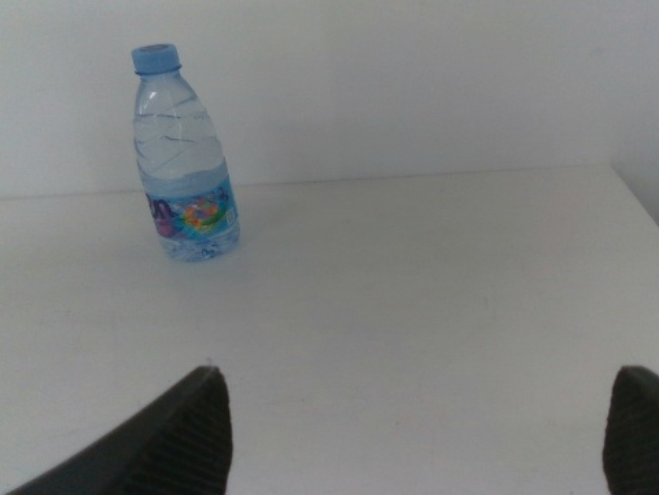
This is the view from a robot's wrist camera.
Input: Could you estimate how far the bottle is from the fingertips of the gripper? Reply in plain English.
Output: The distance separating the bottle from the fingertips is 40 cm.
